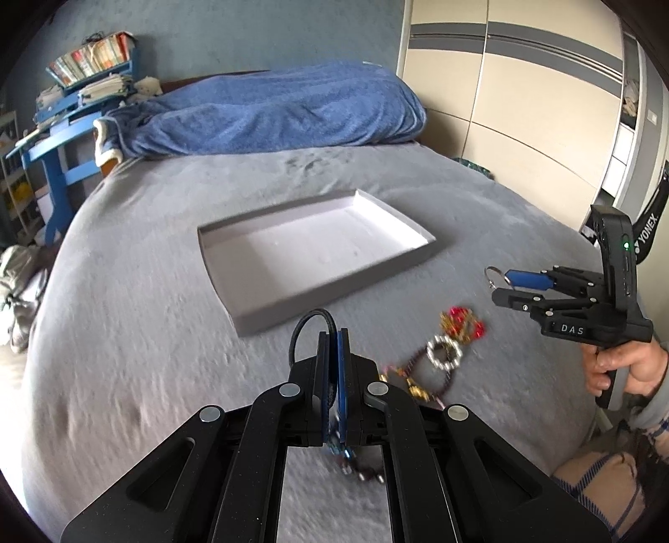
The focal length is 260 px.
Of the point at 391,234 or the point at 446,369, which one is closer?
the point at 446,369

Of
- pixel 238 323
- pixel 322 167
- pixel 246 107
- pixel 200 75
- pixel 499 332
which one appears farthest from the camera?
pixel 200 75

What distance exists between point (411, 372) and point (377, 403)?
0.178 m

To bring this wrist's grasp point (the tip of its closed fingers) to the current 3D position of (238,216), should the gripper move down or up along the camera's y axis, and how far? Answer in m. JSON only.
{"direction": "up", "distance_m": 0.124}

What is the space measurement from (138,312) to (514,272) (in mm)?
447

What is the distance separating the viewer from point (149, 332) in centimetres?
22.9

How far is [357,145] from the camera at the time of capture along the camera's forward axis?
0.940 metres

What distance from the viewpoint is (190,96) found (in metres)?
0.824

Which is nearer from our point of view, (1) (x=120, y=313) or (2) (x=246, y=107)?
(1) (x=120, y=313)

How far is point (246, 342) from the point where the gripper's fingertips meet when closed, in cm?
14.5

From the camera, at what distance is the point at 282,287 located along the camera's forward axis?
30.3 cm

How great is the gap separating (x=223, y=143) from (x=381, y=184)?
60.8cm

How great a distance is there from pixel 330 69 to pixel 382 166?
751 millimetres

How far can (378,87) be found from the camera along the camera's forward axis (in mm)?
891

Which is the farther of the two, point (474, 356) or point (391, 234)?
point (391, 234)

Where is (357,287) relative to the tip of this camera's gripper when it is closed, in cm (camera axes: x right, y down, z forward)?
(2.6, -2.2, 16.8)

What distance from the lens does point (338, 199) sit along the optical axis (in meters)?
0.435

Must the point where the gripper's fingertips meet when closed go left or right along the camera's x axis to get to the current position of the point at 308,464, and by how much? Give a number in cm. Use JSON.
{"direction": "left", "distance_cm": 2.0}

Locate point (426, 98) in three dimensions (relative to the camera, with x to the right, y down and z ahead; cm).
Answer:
(67.7, -131.8, 148.4)

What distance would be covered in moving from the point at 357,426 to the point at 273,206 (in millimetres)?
365

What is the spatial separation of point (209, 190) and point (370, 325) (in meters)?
0.472

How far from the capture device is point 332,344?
4.26 inches

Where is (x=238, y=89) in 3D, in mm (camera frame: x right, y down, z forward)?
(-425, -829, 859)

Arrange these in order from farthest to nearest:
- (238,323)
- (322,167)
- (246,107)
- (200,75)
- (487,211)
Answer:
1. (200,75)
2. (246,107)
3. (322,167)
4. (487,211)
5. (238,323)

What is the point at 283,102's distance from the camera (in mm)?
847

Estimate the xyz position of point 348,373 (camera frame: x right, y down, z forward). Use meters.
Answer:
(0.005, 0.034, 0.086)

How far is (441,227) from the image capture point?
461 mm
